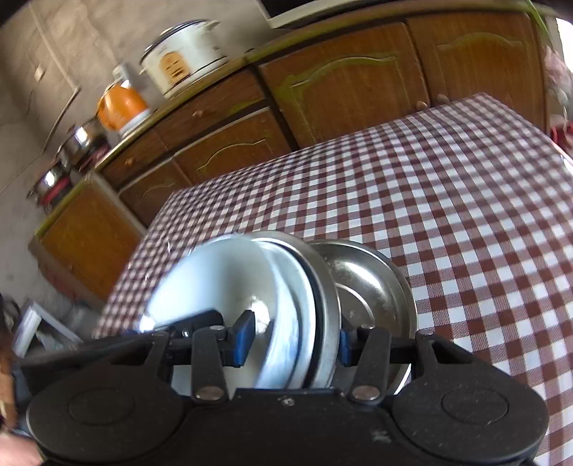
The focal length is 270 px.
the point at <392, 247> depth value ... 290 millimetres
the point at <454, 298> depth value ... 213 millimetres
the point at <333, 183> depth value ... 425 millimetres
